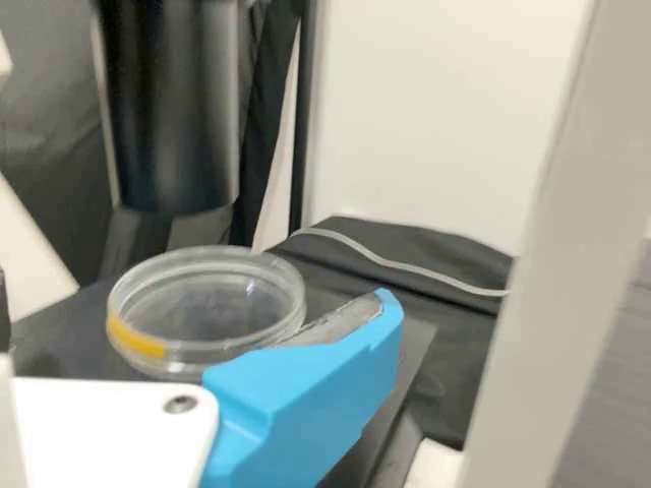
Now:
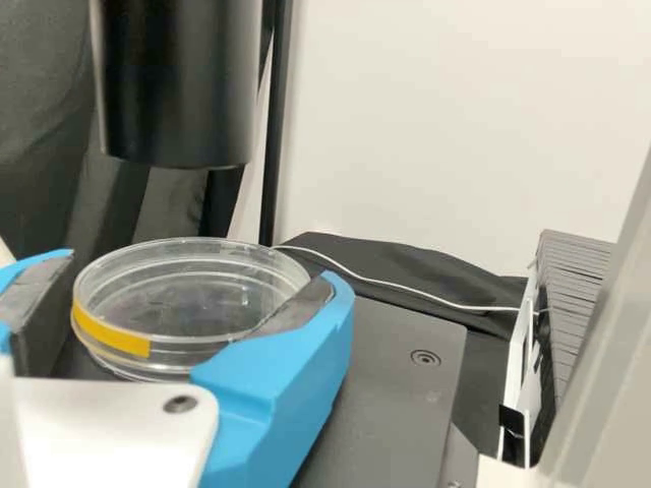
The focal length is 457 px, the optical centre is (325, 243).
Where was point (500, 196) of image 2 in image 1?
[519, 244]
